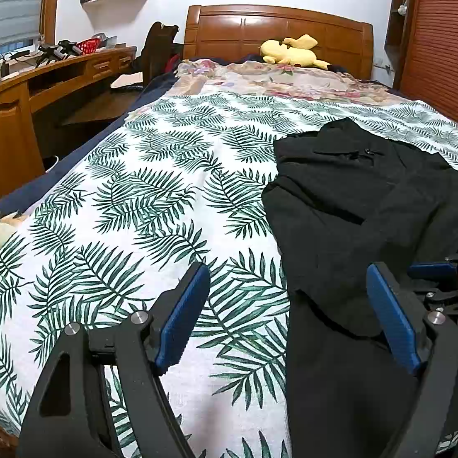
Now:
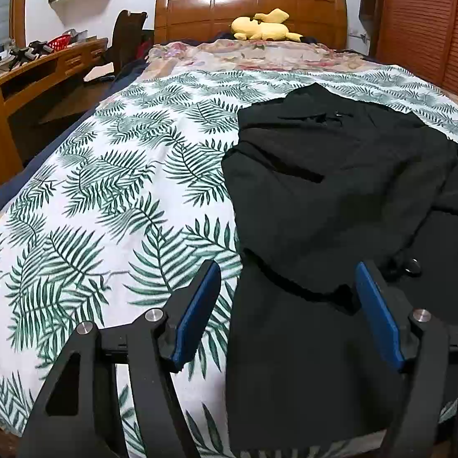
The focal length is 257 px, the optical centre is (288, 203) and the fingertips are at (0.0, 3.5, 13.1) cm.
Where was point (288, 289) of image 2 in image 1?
[336, 329]
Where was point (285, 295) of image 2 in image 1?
[333, 335]
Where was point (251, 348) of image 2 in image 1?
[304, 383]
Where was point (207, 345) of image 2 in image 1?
[263, 377]
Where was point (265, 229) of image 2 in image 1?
[312, 270]
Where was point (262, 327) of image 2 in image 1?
[316, 364]
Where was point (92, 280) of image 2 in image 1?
[133, 305]
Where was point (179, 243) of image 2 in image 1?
[225, 276]
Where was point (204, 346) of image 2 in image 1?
[259, 378]
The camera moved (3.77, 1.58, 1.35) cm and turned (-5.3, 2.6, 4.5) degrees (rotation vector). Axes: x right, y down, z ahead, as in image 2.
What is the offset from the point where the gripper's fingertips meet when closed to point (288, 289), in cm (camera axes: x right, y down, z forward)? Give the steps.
Same point in image 1: (336, 329)
Lens distortion: too large to triangulate
Depth ≈ 18.3 cm
Right of the camera ≈ 0.0 cm
Down from the camera ≈ 6.4 cm
Offset = (right, down, depth) - fingertips = (0.0, 6.4, 18.3) - (0.0, 3.5, 13.1) = (0.0, 2.9, 5.2) cm
Would closing now pinch that exact spot? no
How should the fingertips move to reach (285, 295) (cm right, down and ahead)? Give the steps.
Same point in image 1: (333, 335)
Lens distortion: too large to triangulate
Depth ≈ 17.8 cm
Right of the camera ≈ -0.2 cm
Down from the camera ≈ 6.7 cm
Offset = (right, down, depth) - fingertips = (-0.2, 6.7, 17.8) - (0.0, 3.5, 13.1) = (-0.2, 3.2, 4.7) cm
Would closing now pinch that exact spot? no
